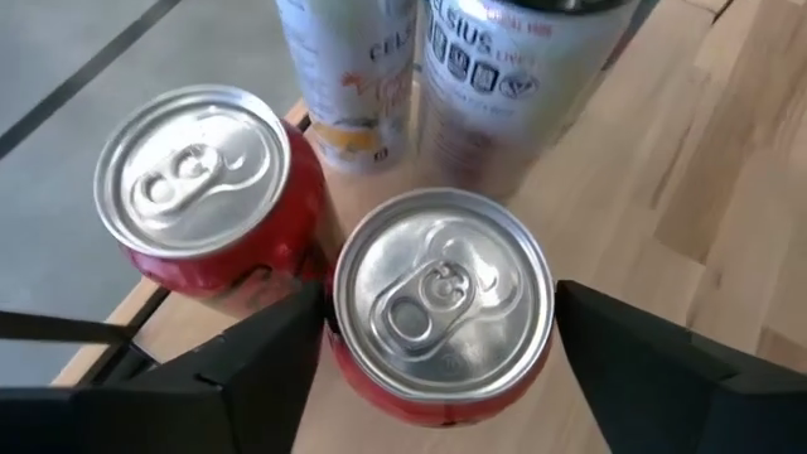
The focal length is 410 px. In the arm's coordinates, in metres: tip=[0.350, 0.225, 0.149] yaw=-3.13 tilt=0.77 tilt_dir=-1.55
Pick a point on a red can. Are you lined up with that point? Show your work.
Red can: at (441, 303)
Spot straight below the gripper: (444, 302)
Error right in the picture ≈ -0.002 m
Error up in the picture ≈ -0.005 m
Picture right, in the arm's axes = (cos(yaw), sin(yaw)) = (cos(-3.13), sin(-3.13)) = (-1.000, -0.012)
Picture up, in the arm's axes = (-sin(yaw), cos(yaw)) = (0.012, -1.000)
Move = error right × picture right + error up × picture up = -0.002 × (-1.000, -0.012) + (-0.005) × (0.012, -1.000) = (0.002, 0.005) m
Target = tip + move = (0.350, 0.225) + (0.002, 0.005) = (0.352, 0.230) m
Length of the move = √(0.002² + 0.005²) = 0.005 m
Lined up (within 0.02 m)? 0.005 < 0.02, so yes
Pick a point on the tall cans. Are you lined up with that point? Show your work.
Tall cans: at (517, 63)
Spot straight below the gripper: (444, 302)
Error right in the picture ≈ 0.019 m
Error up in the picture ≈ 0.055 m
Picture right, in the arm's axes = (cos(yaw), sin(yaw)) = (cos(-3.13), sin(-3.13)) = (-1.000, -0.012)
Picture up, in the arm's axes = (-sin(yaw), cos(yaw)) = (0.012, -1.000)
Move = error right × picture right + error up × picture up = 0.019 × (-1.000, -0.012) + 0.055 × (0.012, -1.000) = (-0.018, -0.055) m
Target = tip + move = (0.350, 0.225) + (-0.018, -0.055) = (0.332, 0.170) m
Length of the move = √((-0.018)² + (-0.055)²) = 0.058 m
Lined up (within 0.02 m)? 0.058 ≥ 0.02, so no
